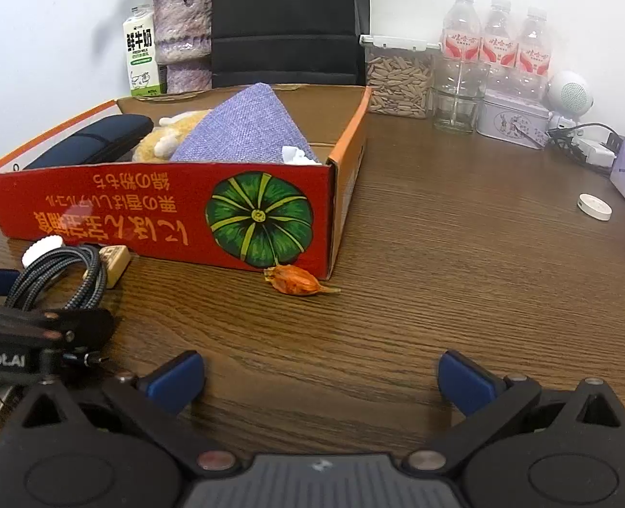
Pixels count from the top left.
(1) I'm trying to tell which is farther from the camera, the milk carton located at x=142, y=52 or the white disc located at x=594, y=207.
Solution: The milk carton.
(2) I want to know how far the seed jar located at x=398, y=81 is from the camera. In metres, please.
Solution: Around 0.488 m.
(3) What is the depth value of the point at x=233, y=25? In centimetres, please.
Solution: Around 50.5 cm.
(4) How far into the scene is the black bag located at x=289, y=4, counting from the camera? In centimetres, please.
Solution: Around 46.2 cm.
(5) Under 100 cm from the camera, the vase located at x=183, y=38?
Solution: Yep.
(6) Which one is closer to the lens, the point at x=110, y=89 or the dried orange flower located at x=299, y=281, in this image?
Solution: The dried orange flower located at x=299, y=281.
